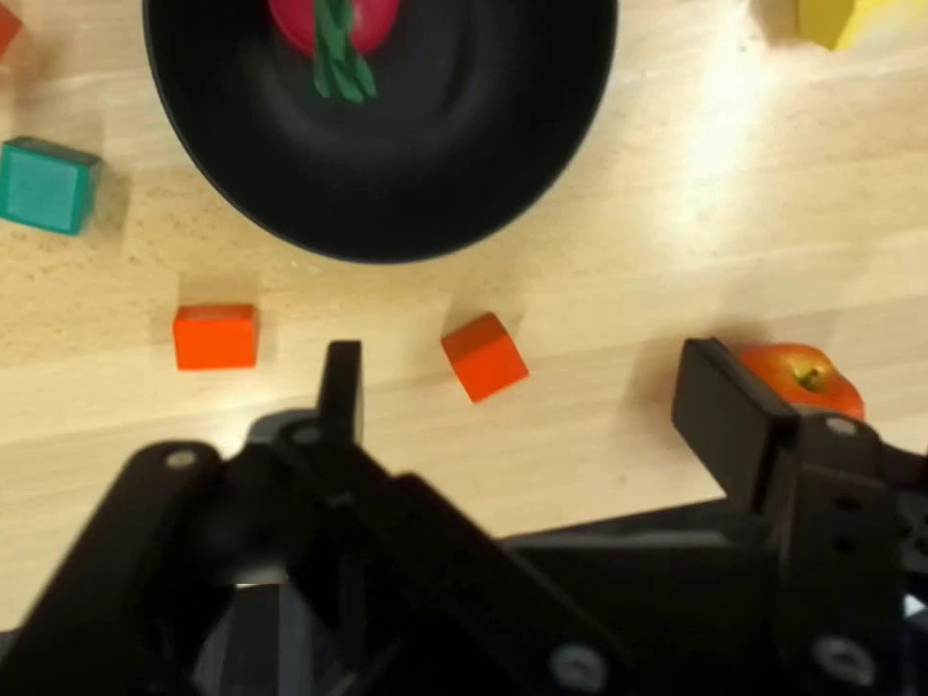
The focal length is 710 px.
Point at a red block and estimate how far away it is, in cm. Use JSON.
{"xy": [484, 359], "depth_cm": 35.4}
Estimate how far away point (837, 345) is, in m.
0.427
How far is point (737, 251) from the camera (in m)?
0.389
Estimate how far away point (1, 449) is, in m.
0.371
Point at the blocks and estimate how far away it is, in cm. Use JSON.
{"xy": [42, 188], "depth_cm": 29.6}
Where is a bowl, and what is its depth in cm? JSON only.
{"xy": [407, 184], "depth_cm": 32.5}
